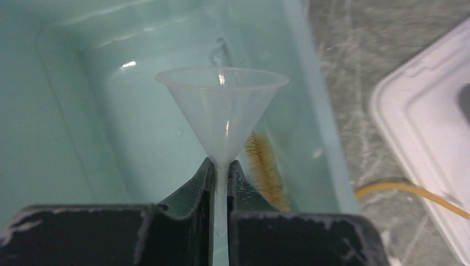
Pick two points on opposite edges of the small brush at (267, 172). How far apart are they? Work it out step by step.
Actual size: about 2.5 cm
Opposite edges: (253, 177), (277, 169)
Size in the image = sqrt((277 - 253)^2 + (177 - 169)^2) = 25 px
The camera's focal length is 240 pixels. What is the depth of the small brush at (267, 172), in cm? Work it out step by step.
Depth = focal length * actual size / size in the image = 240 * 2.5 / 25 = 24.0 cm
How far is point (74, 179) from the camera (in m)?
0.210
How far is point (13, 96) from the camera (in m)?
0.173
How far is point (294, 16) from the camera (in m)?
0.128
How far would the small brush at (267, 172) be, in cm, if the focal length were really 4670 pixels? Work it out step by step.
Depth = focal length * actual size / size in the image = 4670 * 2.5 / 25 = 467.0 cm
